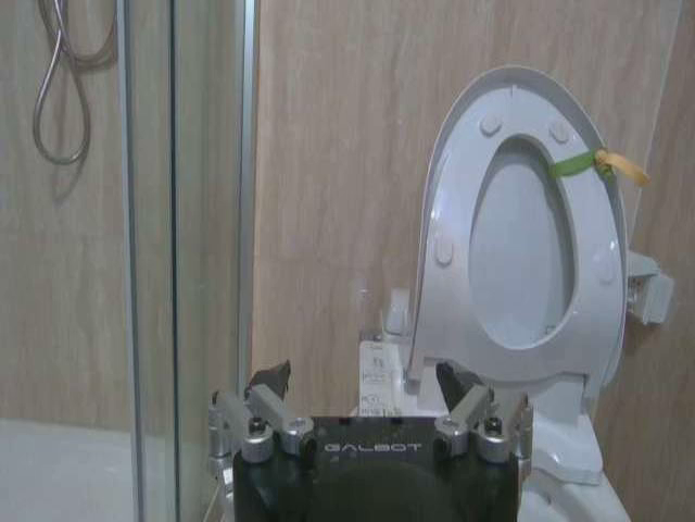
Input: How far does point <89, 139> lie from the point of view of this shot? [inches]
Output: It's roughly 37.3 in from the lens.
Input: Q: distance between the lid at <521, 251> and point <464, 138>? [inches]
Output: That's roughly 8.3 in.
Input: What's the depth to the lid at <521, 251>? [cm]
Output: Depth: 72.1 cm.
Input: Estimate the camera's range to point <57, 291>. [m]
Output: Depth: 1.004 m.
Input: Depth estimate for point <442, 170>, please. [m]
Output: Depth: 0.675 m.
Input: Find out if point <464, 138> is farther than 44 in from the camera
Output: no
